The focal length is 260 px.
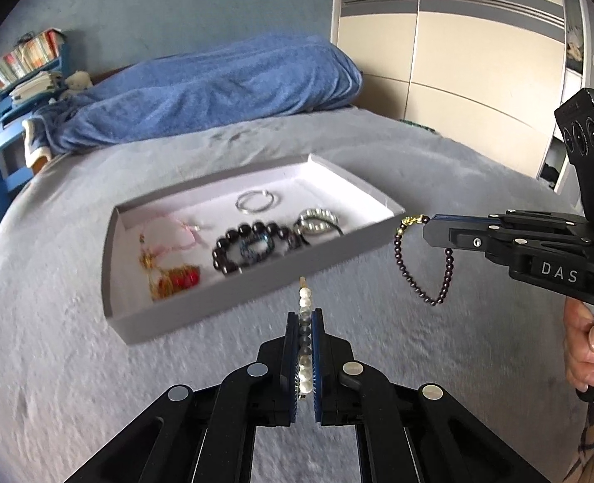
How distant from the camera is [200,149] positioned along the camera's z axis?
0.525 metres

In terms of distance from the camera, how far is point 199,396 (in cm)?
6.8

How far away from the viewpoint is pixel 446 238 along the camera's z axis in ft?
0.476

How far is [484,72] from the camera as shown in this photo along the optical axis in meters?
0.810

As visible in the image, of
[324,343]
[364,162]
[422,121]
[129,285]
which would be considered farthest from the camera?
[422,121]

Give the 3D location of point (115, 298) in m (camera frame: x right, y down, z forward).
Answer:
(-0.150, 0.044, 0.168)

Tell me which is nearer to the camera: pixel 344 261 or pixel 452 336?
pixel 452 336

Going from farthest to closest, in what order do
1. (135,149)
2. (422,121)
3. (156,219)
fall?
(422,121) → (135,149) → (156,219)

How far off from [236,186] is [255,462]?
1.038ft

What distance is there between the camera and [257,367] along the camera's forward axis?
3.06 inches

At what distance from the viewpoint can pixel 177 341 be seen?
0.549ft

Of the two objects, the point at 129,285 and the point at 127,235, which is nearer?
the point at 129,285

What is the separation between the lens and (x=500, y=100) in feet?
2.625

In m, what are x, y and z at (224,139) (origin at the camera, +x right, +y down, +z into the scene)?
(-0.180, -0.253, 0.582)

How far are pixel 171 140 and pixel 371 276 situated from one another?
2.230 ft

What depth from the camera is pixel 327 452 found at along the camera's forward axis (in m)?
0.110

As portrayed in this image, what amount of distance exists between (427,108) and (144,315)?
5.285 feet

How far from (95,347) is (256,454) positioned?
0.511ft

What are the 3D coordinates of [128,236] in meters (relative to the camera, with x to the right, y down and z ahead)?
(-0.208, -0.009, 0.267)

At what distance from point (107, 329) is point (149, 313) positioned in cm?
6.9

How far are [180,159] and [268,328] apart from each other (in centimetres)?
43.5

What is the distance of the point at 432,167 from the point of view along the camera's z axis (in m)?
0.480
